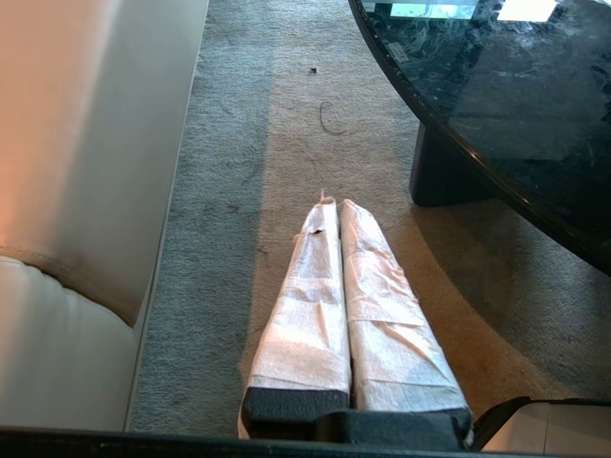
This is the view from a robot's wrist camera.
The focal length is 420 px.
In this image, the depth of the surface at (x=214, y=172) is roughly 83 cm.
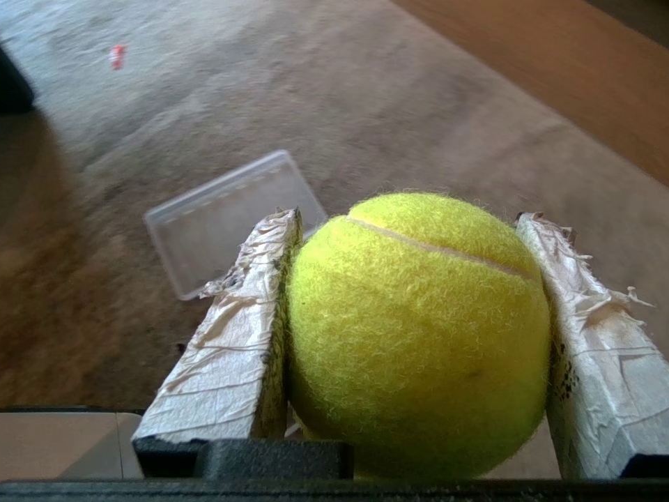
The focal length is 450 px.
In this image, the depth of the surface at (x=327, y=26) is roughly 97 cm.
